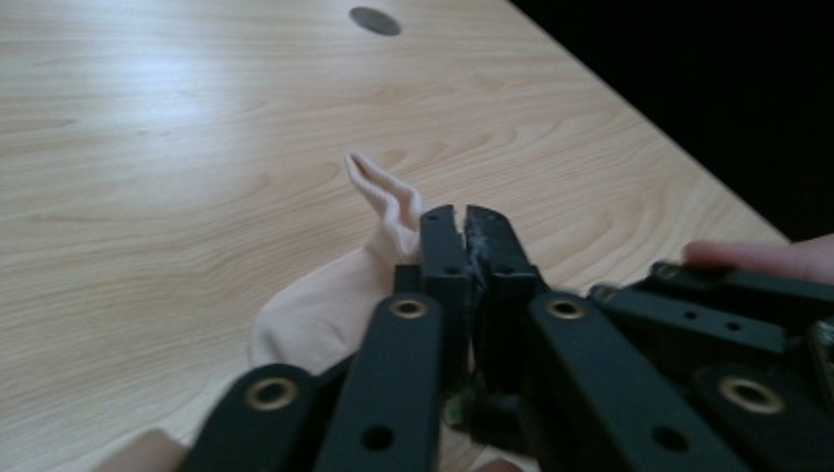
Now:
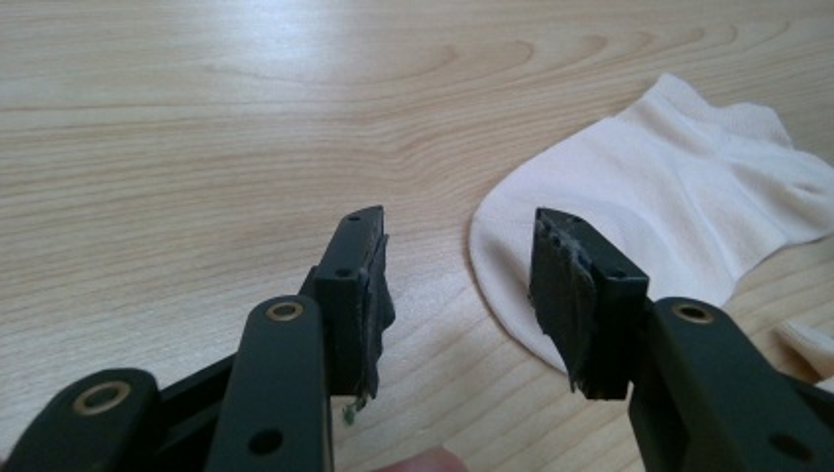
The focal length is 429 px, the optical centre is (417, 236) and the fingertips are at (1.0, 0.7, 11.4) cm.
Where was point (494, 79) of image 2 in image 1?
[301, 198]
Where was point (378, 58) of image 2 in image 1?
[198, 191]
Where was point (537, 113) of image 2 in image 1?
[337, 222]
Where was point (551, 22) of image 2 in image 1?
[358, 143]
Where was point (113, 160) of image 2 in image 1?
out of view
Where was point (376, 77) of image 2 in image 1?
[194, 209]
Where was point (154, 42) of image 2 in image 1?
out of view
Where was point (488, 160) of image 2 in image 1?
[289, 267]
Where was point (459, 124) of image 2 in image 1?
[265, 241]
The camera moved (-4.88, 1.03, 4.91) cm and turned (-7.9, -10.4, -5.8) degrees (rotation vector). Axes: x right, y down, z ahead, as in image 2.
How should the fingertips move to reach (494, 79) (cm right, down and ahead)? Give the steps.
Match in image 1: (301, 198)
Lens distortion: small
Corrected for the turn = (301, 198) rotated by (7.9, 10.4, 5.8) degrees = (387, 132)
Shift in x = 387 - 494 = -107 px
Pixels from centre = 387 - 417 = -30 px
Depth = (focal length * move right - pixels from centre * move ahead) / shift = (429 * (-4.88) - (-30) * 4.91) / (-107) = (-2093.52 - (-147.3)) / (-107) = -1946.22 / (-107) = 18.2 cm
Right of the camera = (x - centre x) * depth / focal length = (494 - 417) * 18.2 / 429 = 3.3 cm
Down from the camera = (y - centre y) * depth / focal length = (79 - 236) * 18.2 / 429 = -6.7 cm
From the fingertips = (right, down, depth) - fingertips = (3.3, -6.7, 18.2) - (1.0, 0.7, 11.4) = (2.3, -7.4, 6.8) cm
Is that point where the fingertips would close? no
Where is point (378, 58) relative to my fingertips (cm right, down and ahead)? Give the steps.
Match in image 1: (198, 191)
Lens distortion: small
Corrected for the turn = (198, 191) rotated by (7.9, 10.4, 5.8) degrees = (293, 118)
Shift in x = 293 - 378 = -85 px
Pixels from centre = 293 - 417 = -124 px
Depth = (focal length * move right - pixels from centre * move ahead) / shift = (429 * (-4.88) - (-124) * 4.91) / (-85) = (-2093.52 - (-608.84)) / (-85) = -1484.68 / (-85) = 17.5 cm
Right of the camera = (x - centre x) * depth / focal length = (378 - 417) * 17.5 / 429 = -1.6 cm
Down from the camera = (y - centre y) * depth / focal length = (58 - 236) * 17.5 / 429 = -7.3 cm
From the fingertips = (right, down, depth) - fingertips = (-1.6, -7.3, 17.5) - (1.0, 0.7, 11.4) = (-2.6, -8.0, 6.1) cm
Is that point where the fingertips would close? no
